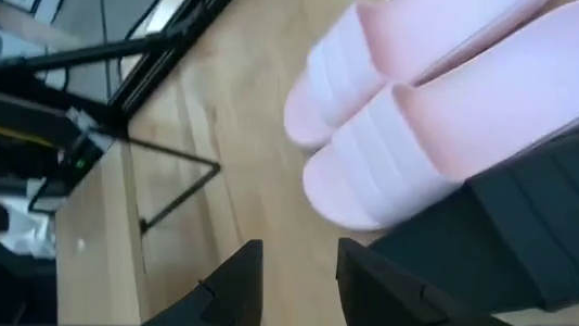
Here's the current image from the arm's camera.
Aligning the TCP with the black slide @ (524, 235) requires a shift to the right.
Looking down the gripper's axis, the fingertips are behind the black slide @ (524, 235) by 0.089 metres.
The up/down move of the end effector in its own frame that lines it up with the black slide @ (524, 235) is 0.039 metres down.
